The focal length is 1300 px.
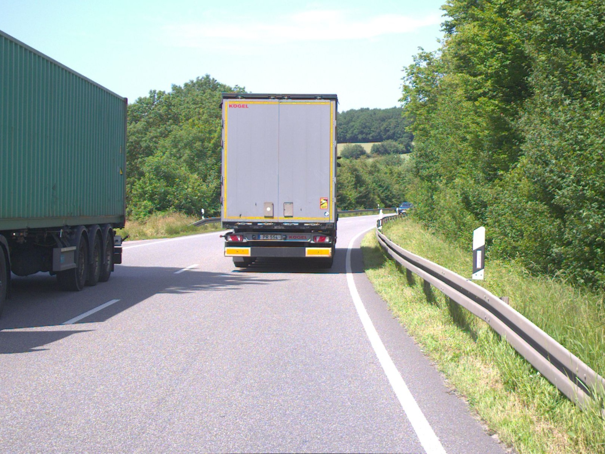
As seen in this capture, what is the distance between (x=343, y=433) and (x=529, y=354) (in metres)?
2.24

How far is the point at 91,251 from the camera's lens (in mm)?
22151

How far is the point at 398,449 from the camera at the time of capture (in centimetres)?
821

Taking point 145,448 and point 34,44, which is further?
point 34,44

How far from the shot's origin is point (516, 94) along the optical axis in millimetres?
36638

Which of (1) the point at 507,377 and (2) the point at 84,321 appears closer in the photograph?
(1) the point at 507,377

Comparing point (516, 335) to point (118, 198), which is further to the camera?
point (118, 198)

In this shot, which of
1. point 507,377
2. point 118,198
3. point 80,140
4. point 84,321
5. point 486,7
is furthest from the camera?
point 486,7

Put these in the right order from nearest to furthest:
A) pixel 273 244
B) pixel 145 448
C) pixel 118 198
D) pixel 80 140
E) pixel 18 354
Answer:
pixel 145 448 → pixel 18 354 → pixel 80 140 → pixel 118 198 → pixel 273 244

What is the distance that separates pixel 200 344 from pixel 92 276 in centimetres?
931

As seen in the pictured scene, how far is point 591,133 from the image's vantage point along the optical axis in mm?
15299

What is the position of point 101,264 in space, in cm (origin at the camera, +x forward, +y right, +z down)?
(2307, -358, 66)

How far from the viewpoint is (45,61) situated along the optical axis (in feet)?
61.1

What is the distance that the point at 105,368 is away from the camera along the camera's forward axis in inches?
473

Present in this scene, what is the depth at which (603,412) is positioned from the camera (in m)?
7.29

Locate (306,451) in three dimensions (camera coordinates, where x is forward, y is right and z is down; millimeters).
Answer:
(8109, 23, 1391)

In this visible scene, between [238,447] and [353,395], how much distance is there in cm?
252

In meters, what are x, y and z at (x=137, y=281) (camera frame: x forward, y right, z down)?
(24.87, -3.17, 1.04)

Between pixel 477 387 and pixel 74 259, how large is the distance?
13.6m

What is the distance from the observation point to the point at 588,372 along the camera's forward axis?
8067mm

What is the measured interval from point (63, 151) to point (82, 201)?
1.70 m

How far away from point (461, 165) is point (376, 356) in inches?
1576

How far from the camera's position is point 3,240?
1726 centimetres
